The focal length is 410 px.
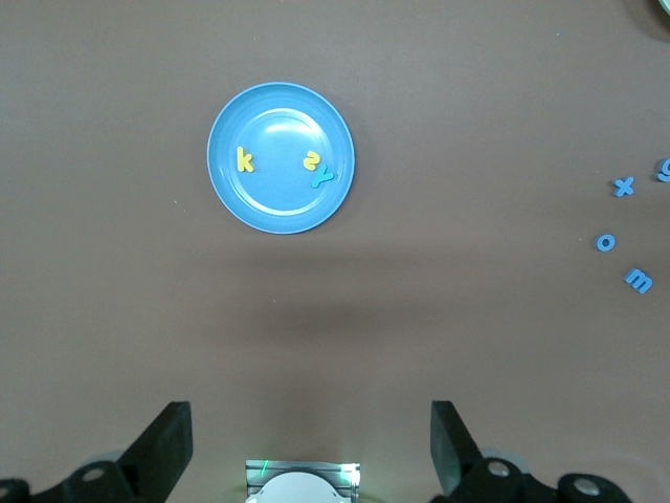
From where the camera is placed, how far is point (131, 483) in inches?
4.28

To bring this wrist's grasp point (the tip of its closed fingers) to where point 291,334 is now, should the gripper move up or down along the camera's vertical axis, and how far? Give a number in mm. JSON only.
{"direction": "down", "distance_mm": 59}

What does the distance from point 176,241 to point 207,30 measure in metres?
0.289

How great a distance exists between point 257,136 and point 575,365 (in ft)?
1.941

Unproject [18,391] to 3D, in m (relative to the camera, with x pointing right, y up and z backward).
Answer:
(-0.527, -0.223, -0.663)

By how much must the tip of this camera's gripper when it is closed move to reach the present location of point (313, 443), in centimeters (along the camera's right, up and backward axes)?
(-3.1, -25.1, -51.2)

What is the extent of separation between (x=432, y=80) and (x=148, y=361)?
59.7cm

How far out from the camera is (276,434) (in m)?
0.673

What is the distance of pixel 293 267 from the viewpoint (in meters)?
0.601

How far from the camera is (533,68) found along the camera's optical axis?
52.8cm

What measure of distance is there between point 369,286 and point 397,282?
0.139ft

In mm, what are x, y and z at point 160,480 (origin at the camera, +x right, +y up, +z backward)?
(-55, -69, -125)

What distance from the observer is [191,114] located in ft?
1.808

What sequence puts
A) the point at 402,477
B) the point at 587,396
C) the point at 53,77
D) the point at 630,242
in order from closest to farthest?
the point at 53,77
the point at 630,242
the point at 587,396
the point at 402,477

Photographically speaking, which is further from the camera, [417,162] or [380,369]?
[380,369]

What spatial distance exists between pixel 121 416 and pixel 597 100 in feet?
2.829

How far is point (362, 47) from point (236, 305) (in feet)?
1.327

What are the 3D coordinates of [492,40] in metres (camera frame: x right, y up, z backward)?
(0.200, 0.280, -0.521)

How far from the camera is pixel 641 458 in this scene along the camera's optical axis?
2.198 ft

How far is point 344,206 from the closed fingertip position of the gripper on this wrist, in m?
0.434

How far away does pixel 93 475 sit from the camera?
4.01 inches

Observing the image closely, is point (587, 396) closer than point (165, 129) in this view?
No

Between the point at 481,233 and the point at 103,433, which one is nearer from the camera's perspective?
the point at 481,233

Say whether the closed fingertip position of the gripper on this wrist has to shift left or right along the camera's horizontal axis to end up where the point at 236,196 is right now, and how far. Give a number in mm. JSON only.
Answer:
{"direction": "left", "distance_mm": 132}

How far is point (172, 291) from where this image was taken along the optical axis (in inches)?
24.19

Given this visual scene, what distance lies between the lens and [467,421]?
65.9 centimetres

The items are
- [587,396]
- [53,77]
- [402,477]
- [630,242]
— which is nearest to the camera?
[53,77]
